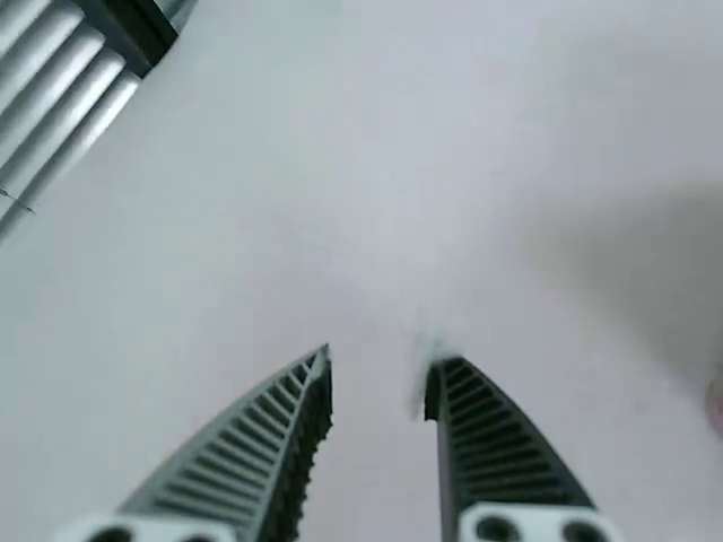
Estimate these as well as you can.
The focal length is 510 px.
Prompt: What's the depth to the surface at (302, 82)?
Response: The depth is 361 mm.

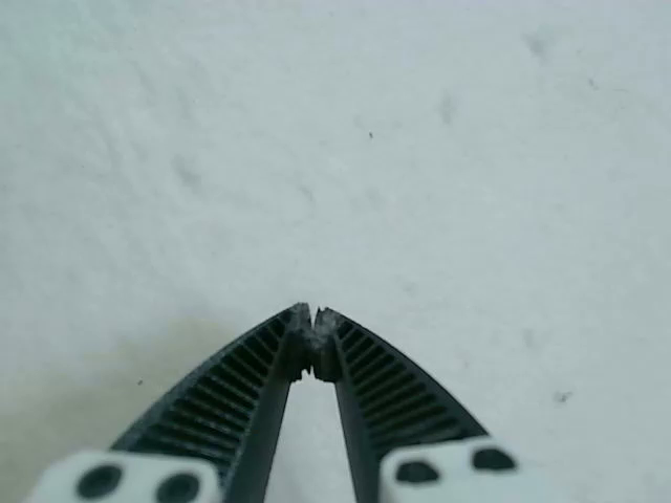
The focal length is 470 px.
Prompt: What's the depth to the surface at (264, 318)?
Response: The depth is 209 mm.

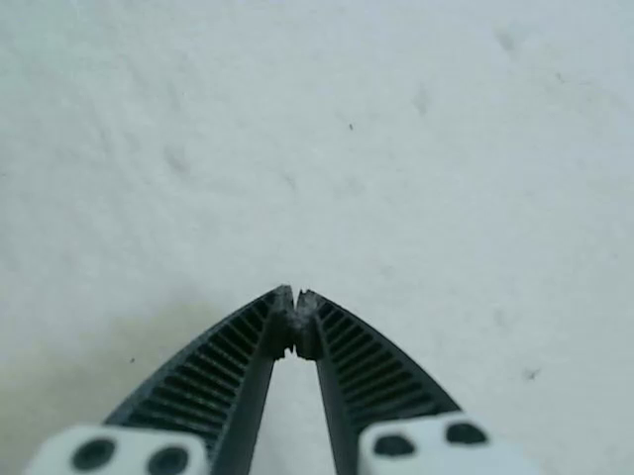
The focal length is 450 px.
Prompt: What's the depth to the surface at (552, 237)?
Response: The depth is 248 mm.

